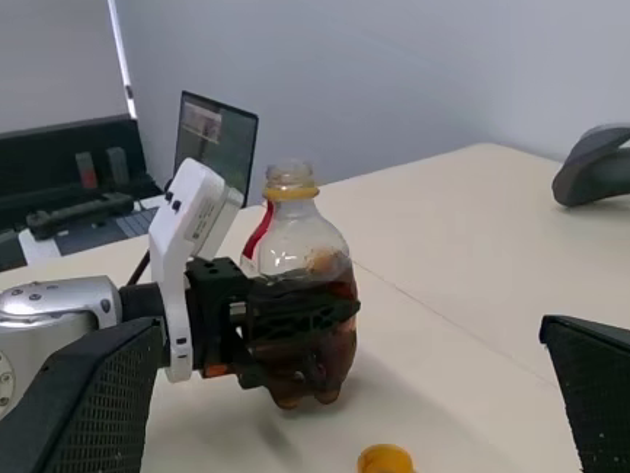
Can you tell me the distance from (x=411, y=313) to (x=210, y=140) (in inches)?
22.47

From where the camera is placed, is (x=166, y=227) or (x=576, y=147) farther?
(x=576, y=147)

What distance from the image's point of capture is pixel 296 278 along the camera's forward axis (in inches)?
12.27

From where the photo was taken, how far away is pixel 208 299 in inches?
11.65

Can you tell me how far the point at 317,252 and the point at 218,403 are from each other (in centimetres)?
13.0

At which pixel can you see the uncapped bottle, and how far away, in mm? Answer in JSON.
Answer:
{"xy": [306, 248], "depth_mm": 319}

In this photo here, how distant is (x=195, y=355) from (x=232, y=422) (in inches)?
2.91

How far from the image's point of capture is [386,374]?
15.40 inches

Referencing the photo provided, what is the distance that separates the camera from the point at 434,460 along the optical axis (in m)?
0.319

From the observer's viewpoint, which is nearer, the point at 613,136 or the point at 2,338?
the point at 2,338

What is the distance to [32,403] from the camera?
0.066 meters

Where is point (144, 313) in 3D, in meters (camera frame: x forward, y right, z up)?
(0.292, -0.087, -0.040)

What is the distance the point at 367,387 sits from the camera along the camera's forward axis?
1.242 feet

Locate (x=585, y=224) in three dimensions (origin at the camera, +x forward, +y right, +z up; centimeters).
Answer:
(58.9, 27.2, 1.1)

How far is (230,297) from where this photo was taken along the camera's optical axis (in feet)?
0.993

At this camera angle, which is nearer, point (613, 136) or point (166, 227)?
point (166, 227)

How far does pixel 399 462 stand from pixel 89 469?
0.885 ft

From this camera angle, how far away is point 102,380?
0.073m
